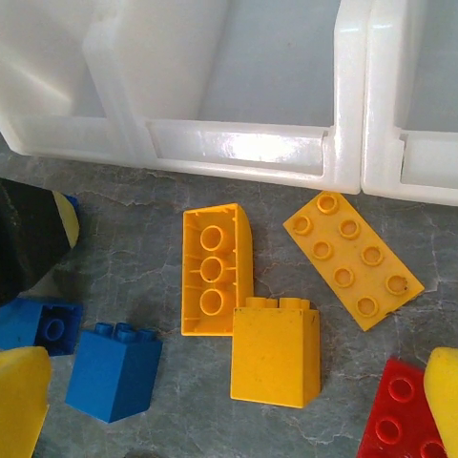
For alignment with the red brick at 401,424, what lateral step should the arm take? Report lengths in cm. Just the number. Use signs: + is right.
+6
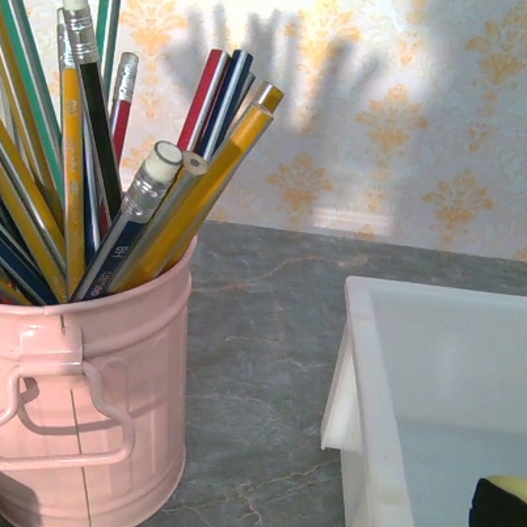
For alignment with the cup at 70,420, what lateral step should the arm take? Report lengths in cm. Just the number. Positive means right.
-5
